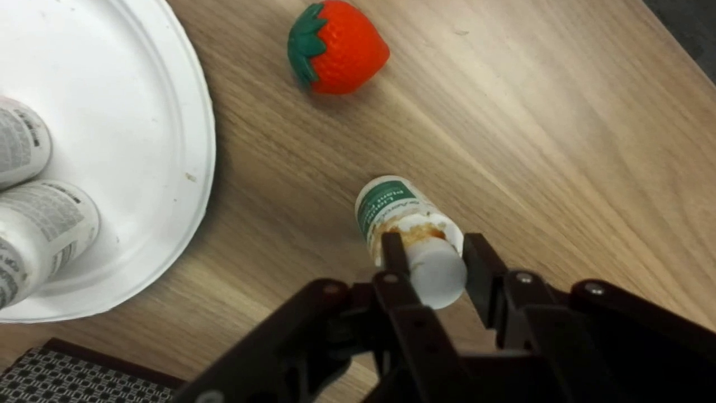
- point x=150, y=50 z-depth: 202 millimeters
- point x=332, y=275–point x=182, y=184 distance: 106 millimeters
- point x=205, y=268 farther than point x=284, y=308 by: 144 millimeters
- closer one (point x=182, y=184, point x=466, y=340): Point x=182, y=184
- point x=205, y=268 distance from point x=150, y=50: 127 millimeters
